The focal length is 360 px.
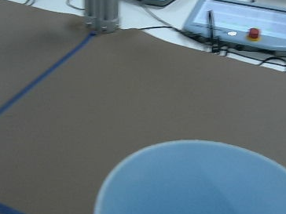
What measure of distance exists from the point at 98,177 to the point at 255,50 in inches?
21.95

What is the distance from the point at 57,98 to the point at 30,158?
0.12m

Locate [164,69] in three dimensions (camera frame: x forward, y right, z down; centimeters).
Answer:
(60.0, 3.6, -6.3)

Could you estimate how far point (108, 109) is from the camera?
519 millimetres

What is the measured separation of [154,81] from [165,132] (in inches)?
4.45

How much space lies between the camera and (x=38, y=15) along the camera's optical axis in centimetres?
72.9

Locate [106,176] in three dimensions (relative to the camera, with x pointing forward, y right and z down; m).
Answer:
(0.429, -0.042, 0.080)

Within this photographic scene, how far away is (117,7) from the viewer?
664mm

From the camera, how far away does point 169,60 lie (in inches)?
24.39

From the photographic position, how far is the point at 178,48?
65.0 cm

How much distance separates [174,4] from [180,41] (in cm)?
21.1

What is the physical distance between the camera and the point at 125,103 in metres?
0.53

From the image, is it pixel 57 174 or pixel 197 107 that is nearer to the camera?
pixel 57 174

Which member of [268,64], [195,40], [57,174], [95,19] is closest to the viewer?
[57,174]

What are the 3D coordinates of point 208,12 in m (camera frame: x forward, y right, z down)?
(0.947, 0.175, -0.252)

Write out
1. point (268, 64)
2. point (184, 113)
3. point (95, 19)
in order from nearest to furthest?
point (184, 113) < point (95, 19) < point (268, 64)

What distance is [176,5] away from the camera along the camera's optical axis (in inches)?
40.49

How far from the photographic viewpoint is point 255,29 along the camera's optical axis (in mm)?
848

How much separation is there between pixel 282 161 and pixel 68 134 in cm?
27.4

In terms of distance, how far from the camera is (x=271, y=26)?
902mm

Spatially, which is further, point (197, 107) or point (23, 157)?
point (197, 107)

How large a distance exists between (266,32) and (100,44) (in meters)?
0.46
